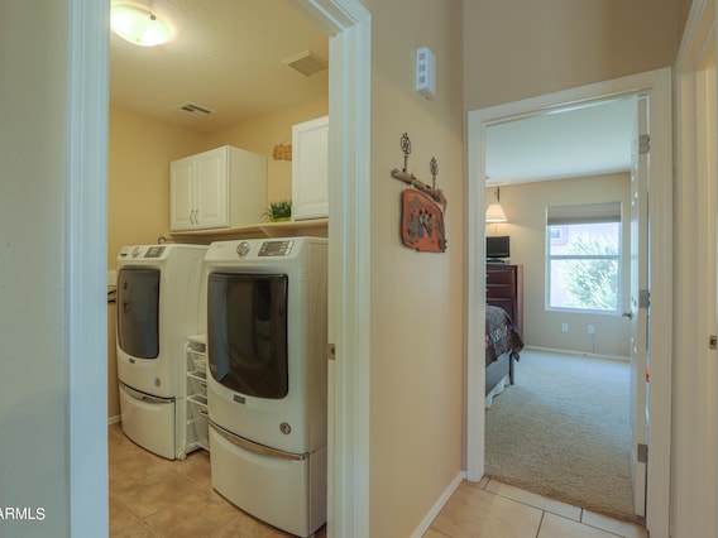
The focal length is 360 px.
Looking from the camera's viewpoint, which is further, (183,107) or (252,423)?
(183,107)

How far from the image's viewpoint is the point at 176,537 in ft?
5.52

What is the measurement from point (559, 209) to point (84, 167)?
19.0ft

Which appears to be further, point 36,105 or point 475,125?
point 475,125

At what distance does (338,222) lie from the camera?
4.10ft

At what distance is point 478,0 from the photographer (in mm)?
2062

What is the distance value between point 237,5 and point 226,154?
117cm

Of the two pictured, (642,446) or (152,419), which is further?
(152,419)

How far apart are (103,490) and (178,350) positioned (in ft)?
6.32

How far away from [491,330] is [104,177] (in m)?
3.08

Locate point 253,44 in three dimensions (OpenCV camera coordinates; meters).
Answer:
(-0.62, -1.33, 2.11)

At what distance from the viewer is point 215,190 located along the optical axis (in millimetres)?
2885

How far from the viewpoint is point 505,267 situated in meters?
5.11

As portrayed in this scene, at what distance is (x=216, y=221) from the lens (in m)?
2.89

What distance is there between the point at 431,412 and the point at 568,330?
432cm

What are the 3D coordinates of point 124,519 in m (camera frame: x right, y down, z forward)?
(-1.18, 1.26, 1.80)

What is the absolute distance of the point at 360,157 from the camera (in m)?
1.24

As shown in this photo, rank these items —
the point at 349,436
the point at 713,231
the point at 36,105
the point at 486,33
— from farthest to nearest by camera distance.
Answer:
1. the point at 486,33
2. the point at 713,231
3. the point at 349,436
4. the point at 36,105

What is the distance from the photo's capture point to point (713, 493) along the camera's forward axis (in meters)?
1.45

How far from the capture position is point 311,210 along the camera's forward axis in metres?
2.39

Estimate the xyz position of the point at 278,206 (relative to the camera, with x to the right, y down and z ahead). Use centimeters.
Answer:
(-62, -48, 275)

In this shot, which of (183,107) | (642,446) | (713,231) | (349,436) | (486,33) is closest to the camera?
(349,436)

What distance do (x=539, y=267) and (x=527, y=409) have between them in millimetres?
2893
